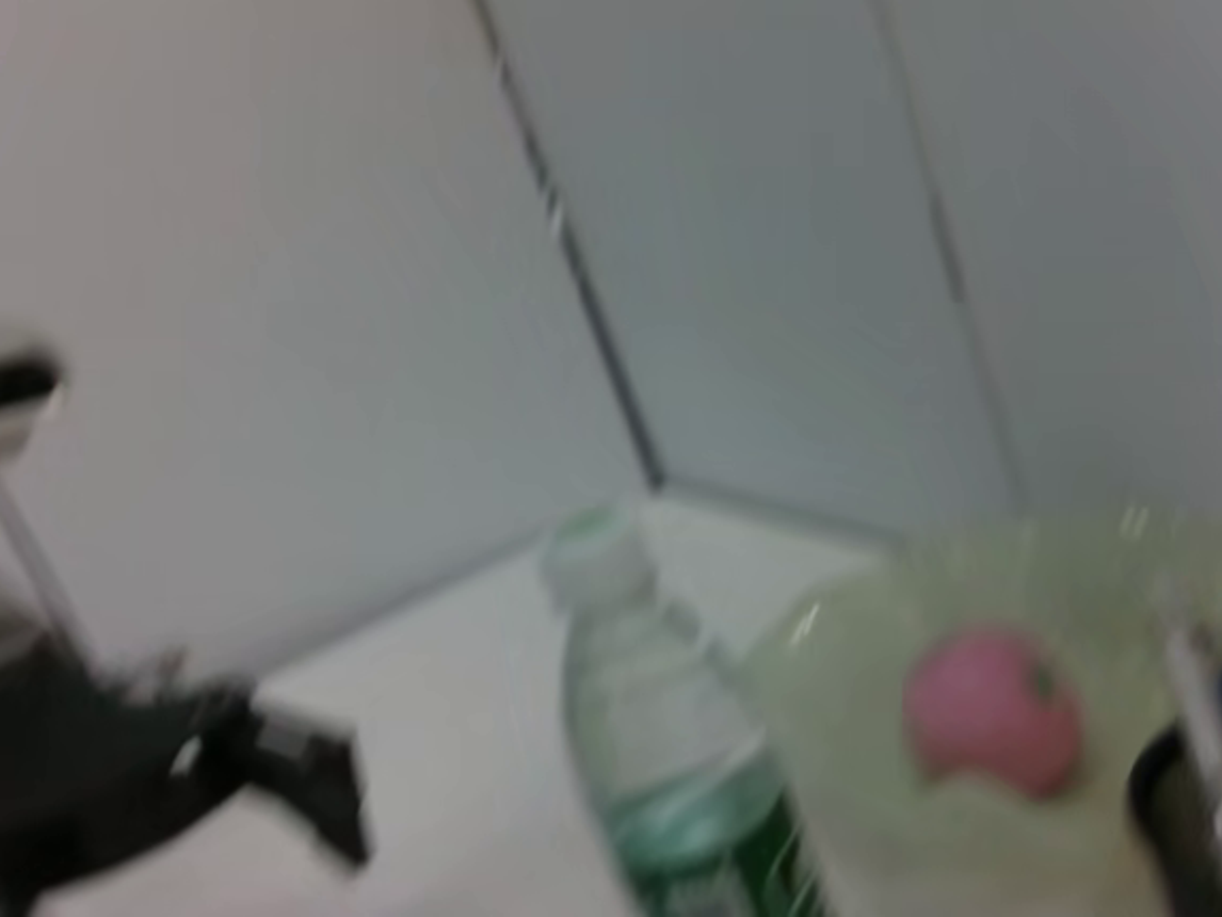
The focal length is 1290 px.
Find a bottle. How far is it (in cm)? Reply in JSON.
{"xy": [672, 770], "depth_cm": 36.6}
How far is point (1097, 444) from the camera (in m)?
0.556
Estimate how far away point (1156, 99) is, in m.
0.454
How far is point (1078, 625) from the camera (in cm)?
55.1
